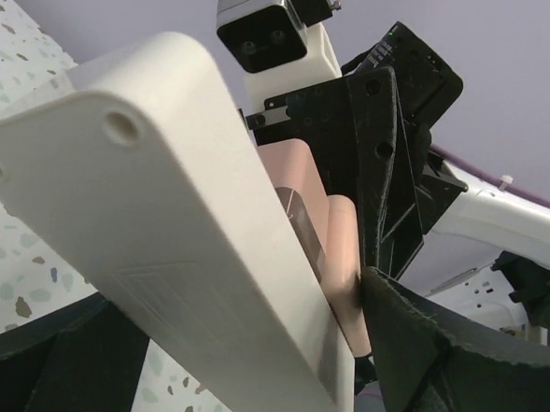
(1) From the surface at column 486, row 277, how far is the strip at column 161, row 229 (cm)? Answer in JSON.
Solution: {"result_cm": 48}
(2) I want to know how far the surface at column 268, row 390 is from the surface at column 260, row 212. I need it in cm. Answer in JSON.
Solution: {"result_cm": 7}
(3) How far do you reckon the surface at column 155, row 29 is from the surface at column 538, row 20 (cm)? Answer in JSON.
Solution: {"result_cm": 59}
(4) Am I right that the surface at column 155, row 29 is closer to the camera than the surface at column 260, row 212, or not? Answer in JSON.
Solution: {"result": false}
(5) Say which is more distant from the camera: the strip at column 161, row 229 or the surface at column 538, row 20. Answer in JSON.
Solution: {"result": "surface at column 538, row 20"}
